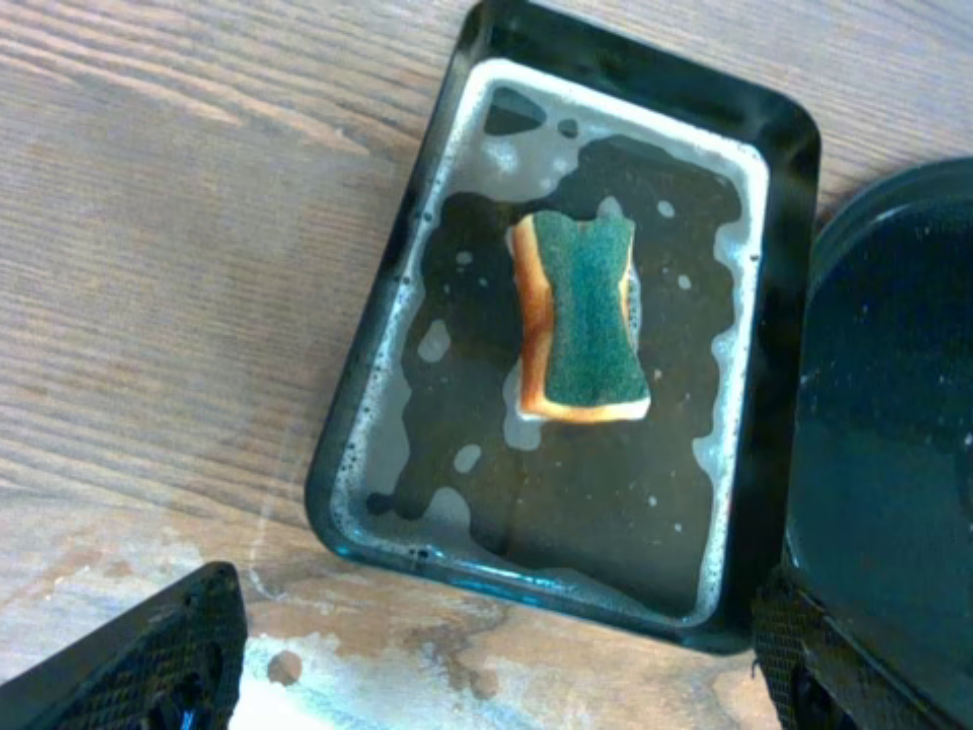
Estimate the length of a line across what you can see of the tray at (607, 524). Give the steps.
True size ≈ 19.6 cm
Edges: (384, 261), (793, 403)
Apparent size = √((793 - 384)² + (403 - 261)²) = 433 px
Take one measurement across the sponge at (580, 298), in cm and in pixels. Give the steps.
True size ≈ 9.0 cm
Edges: (577, 222), (585, 423)
Apparent size = √((585 - 577)² + (423 - 222)²) = 201 px
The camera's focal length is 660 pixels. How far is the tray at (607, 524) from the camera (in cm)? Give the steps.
Depth = focal length · true size / apparent size = 660 · 19.6 / 433 = 29.9 cm
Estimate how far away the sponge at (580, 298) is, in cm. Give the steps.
Depth = focal length · true size / apparent size = 660 · 9.0 / 201 = 29.6 cm
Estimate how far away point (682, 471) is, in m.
0.301
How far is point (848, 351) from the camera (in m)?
0.338
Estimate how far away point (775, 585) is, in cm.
9.0
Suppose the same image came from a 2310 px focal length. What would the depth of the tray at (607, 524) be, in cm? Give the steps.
Depth = focal length · true size / apparent size = 2310 · 19.6 / 433 = 104.6 cm
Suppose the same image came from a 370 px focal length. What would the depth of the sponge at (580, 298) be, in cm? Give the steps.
Depth = focal length · true size / apparent size = 370 · 9.0 / 201 = 16.6 cm
